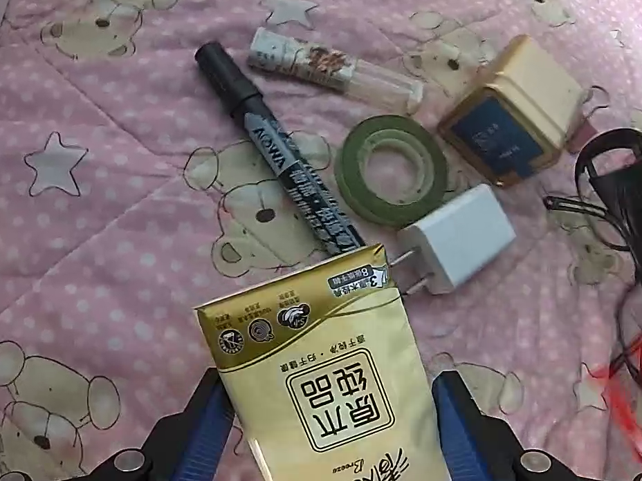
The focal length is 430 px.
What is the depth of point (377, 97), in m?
0.183
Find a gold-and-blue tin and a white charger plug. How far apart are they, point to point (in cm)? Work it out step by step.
Gold-and-blue tin: at (515, 120), depth ≈ 15.8 cm
White charger plug: at (453, 245), depth ≈ 16.5 cm
Offset in the image plane ≈ 6.0 cm
Depth offset = 16.5 - 15.8 = 0.7 cm
Distance = √(offset in the image plane² + depth offset²) = √(6.0² + 0.7²) = 6.0 cm
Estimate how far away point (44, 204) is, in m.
0.138
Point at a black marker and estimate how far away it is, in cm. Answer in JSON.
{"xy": [274, 152], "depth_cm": 15.8}
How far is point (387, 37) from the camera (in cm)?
19.2
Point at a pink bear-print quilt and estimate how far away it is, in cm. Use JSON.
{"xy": [111, 186], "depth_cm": 14.7}
